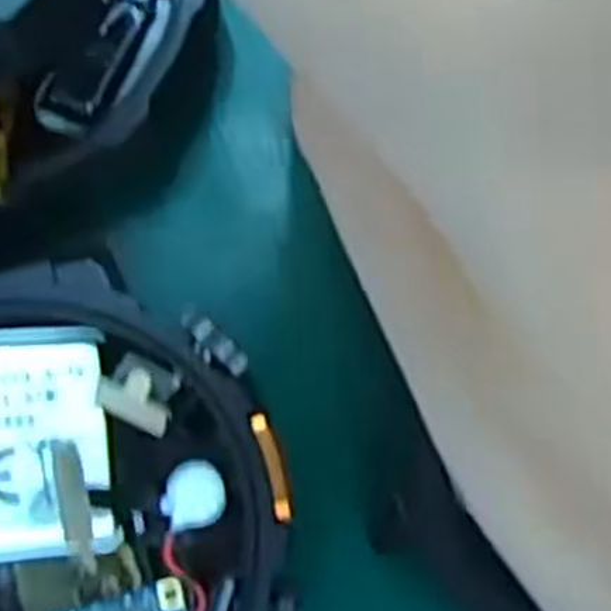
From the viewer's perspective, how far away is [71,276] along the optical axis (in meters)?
0.100

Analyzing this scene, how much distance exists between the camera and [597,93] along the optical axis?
115 mm

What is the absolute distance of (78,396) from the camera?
0.319 feet

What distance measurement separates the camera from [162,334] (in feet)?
0.324

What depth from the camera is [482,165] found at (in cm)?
11.4

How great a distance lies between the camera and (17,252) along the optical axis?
100 millimetres

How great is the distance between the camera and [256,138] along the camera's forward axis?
0.116m

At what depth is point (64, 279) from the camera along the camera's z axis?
0.100 meters
